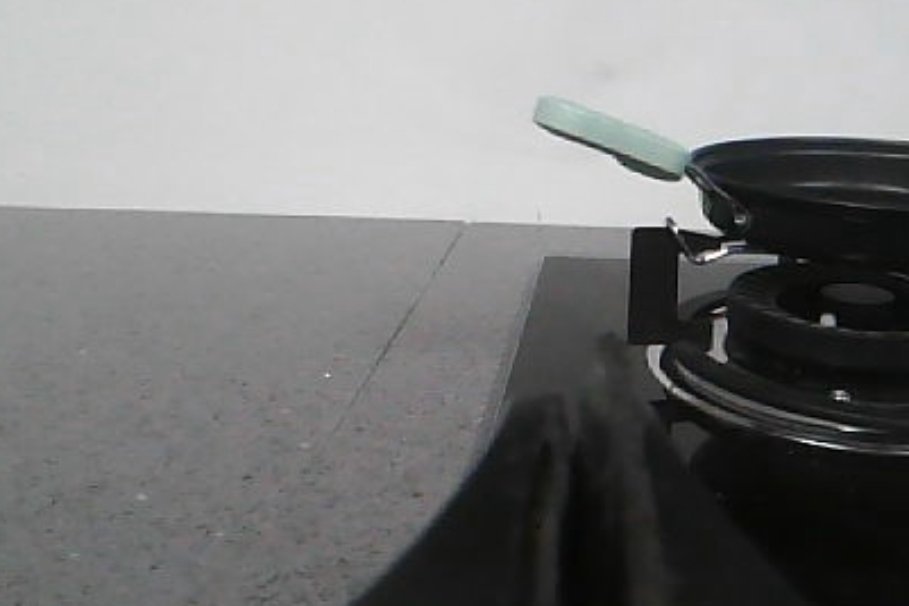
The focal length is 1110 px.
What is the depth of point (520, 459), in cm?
10.6
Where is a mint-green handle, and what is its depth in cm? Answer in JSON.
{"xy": [640, 148], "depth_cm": 39.0}
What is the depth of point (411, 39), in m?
0.725
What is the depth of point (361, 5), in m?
0.720
